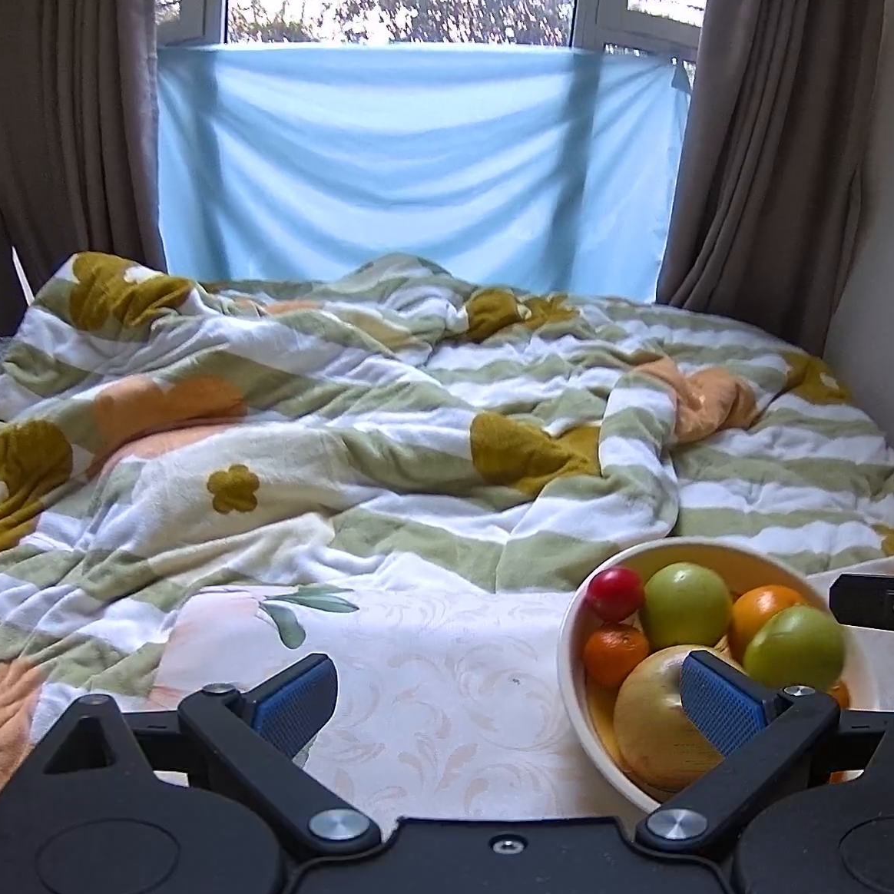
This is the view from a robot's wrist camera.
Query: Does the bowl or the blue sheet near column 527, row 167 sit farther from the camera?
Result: Between the blue sheet and the bowl, the one that lies farther from the camera is the blue sheet.
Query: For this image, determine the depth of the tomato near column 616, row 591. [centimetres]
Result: The picture puts the tomato near column 616, row 591 at a depth of 29.8 centimetres.
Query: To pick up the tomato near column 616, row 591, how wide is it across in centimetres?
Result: The real-world width of the tomato near column 616, row 591 is close to 3.0 centimetres.
